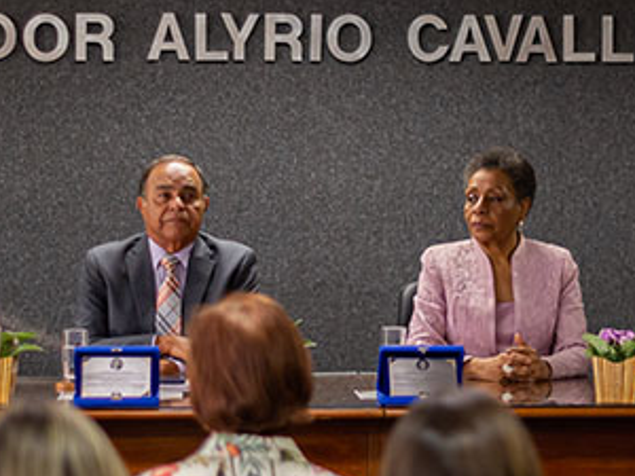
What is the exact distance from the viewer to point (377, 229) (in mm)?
5960

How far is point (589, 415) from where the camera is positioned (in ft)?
11.5

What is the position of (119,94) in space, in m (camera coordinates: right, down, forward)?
(-0.79, -0.58, 5.84)

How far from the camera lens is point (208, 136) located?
19.3 ft

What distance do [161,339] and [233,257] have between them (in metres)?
0.63

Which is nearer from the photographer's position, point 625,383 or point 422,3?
point 625,383

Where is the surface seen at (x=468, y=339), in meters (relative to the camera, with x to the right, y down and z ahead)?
(0.46, 0.31, 4.36)

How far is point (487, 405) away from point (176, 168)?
116 inches

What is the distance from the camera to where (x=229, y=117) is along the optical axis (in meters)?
5.88

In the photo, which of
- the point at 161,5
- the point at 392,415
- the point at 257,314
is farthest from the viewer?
the point at 161,5

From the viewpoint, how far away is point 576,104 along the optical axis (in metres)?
5.97

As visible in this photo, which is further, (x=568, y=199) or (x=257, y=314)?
(x=568, y=199)

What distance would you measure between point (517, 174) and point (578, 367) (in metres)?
0.60

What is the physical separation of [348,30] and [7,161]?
4.84 ft

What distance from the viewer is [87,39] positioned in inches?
228

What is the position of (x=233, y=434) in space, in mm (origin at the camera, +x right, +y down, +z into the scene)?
(-135, 318, 2330)

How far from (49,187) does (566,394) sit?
9.18 ft

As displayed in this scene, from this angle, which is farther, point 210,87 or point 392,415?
point 210,87

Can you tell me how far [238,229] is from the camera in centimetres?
595

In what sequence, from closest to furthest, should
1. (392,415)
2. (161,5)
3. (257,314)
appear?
(257,314)
(392,415)
(161,5)

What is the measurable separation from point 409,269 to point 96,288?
5.77 ft

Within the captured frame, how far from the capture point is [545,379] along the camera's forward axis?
4.07 meters

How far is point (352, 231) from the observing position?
5.96 m
